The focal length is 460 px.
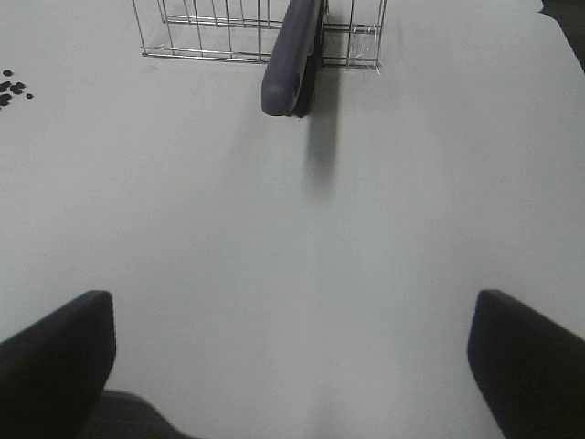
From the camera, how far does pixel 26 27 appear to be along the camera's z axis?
23.60 inches

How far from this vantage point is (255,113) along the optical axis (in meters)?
0.510

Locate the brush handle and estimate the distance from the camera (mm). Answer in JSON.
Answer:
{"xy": [290, 64], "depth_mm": 347}

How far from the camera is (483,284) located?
38.4 cm

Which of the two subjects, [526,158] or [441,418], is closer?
[441,418]

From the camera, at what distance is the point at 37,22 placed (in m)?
0.608

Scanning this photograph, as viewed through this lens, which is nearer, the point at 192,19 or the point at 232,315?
the point at 232,315

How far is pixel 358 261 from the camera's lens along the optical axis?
395 mm

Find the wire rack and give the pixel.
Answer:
(248,31)

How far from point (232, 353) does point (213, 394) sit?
0.031 meters

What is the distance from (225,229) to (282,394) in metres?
0.152

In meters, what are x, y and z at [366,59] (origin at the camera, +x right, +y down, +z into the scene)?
(0.094, -0.181, 0.578)

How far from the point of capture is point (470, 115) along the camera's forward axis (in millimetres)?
516

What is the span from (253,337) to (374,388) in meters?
0.096

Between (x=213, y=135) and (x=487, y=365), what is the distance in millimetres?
412

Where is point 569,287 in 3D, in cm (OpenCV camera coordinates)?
(23.0, 7.0, 38.4)

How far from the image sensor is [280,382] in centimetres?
33.1

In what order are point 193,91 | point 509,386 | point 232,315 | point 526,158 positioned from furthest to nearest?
point 193,91 > point 526,158 > point 232,315 > point 509,386

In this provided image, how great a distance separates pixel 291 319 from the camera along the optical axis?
0.361 m
